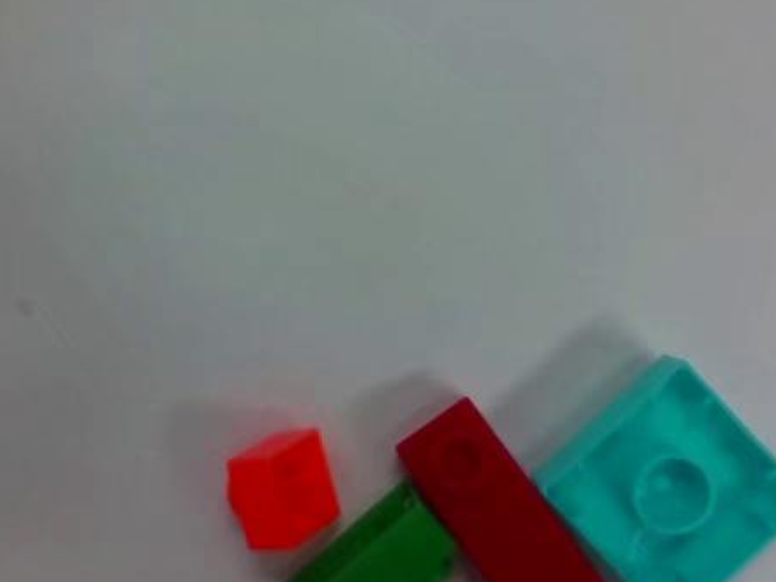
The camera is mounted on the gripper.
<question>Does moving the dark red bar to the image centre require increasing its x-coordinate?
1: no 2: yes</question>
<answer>1</answer>
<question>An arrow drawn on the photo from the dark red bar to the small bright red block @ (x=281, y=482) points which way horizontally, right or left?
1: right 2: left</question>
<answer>2</answer>
